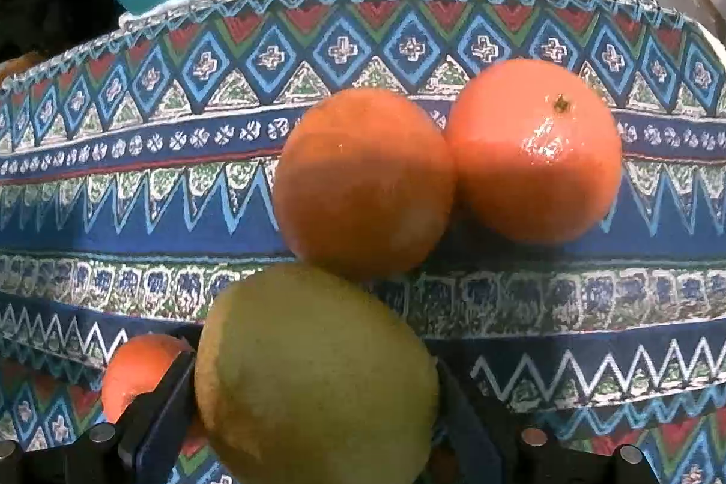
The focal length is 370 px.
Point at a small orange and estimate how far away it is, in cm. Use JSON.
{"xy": [364, 187], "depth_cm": 9.8}
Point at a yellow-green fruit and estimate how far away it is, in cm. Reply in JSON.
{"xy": [317, 391], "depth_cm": 8.0}
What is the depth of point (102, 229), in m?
0.179
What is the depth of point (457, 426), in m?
0.086
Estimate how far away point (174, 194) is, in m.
0.173
